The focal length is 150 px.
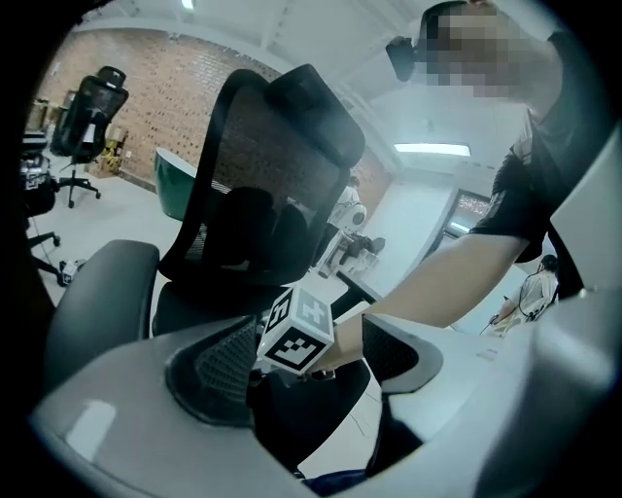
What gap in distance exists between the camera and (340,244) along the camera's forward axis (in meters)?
2.945

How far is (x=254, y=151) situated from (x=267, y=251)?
0.964 ft

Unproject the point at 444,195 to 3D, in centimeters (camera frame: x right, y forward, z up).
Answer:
(237.6, 199.8, 95.5)

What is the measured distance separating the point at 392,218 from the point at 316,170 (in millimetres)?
2883

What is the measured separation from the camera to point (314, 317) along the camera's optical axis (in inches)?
6.36

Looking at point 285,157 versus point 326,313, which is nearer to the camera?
point 326,313

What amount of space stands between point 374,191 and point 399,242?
4.192 ft

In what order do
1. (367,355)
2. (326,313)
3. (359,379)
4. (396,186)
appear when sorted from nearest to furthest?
(367,355) → (326,313) → (359,379) → (396,186)

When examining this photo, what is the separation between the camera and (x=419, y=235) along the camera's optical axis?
7.362 feet

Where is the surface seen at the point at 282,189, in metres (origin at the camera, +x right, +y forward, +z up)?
(-0.085, 0.404, 0.172)

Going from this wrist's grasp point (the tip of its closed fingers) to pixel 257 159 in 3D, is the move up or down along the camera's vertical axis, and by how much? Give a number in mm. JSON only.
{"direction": "up", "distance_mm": 277}

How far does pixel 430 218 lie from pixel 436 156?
115.9cm

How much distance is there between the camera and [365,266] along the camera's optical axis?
8.894 feet

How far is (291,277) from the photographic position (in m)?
0.587

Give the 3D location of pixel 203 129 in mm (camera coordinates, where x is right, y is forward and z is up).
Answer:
(-1497, 1418, 1647)

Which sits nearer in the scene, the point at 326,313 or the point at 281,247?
the point at 326,313

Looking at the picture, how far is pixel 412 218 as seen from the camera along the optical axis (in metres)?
2.422

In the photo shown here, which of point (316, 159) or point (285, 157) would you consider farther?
point (316, 159)

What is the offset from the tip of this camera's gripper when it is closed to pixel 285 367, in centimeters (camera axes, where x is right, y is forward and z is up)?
(-4.0, 3.6, -9.0)

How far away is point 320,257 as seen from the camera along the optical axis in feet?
7.614

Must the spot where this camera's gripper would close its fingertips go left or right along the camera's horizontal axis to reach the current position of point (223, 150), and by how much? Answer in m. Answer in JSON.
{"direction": "left", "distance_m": 0.202}

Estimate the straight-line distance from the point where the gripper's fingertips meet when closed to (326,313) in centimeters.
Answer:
8.3

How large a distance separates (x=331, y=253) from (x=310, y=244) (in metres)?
2.425

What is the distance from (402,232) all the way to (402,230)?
0.058 metres

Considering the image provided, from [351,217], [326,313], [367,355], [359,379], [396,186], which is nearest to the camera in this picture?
[367,355]

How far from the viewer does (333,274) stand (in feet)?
9.291

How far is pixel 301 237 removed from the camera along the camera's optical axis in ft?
1.712
